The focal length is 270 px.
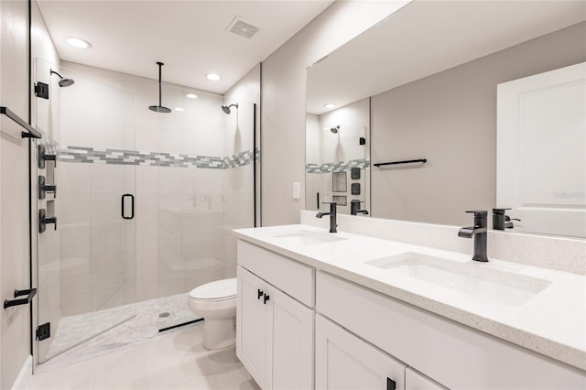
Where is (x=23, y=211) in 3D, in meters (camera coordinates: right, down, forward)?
(-1.60, 0.10, 1.59)

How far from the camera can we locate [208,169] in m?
2.91

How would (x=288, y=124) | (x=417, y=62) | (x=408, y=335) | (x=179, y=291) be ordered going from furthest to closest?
(x=179, y=291) > (x=288, y=124) > (x=417, y=62) > (x=408, y=335)

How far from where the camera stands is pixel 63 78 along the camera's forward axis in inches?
85.7

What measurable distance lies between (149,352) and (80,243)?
1.14 m

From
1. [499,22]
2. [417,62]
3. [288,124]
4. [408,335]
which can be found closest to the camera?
[408,335]

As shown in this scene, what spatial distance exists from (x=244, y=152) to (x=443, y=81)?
2015mm

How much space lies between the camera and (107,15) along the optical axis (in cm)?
192

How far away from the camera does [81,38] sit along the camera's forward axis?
2209 mm

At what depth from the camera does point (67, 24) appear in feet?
6.63

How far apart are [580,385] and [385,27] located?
61.9 inches

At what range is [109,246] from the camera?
2.49 metres

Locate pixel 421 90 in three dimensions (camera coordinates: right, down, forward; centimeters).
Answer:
(62, -51, 130)

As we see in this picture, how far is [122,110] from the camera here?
2.51m

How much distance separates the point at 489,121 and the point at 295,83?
1.44 m

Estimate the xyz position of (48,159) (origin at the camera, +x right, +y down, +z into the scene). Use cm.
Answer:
(-182, -26, 200)

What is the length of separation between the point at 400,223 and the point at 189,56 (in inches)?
92.3

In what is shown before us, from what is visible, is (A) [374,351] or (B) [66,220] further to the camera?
(B) [66,220]

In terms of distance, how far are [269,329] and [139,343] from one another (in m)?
1.44

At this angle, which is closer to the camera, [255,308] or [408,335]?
[408,335]

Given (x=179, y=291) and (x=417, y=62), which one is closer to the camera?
(x=417, y=62)

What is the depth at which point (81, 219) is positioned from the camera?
2.36m

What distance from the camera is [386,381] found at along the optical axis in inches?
29.9
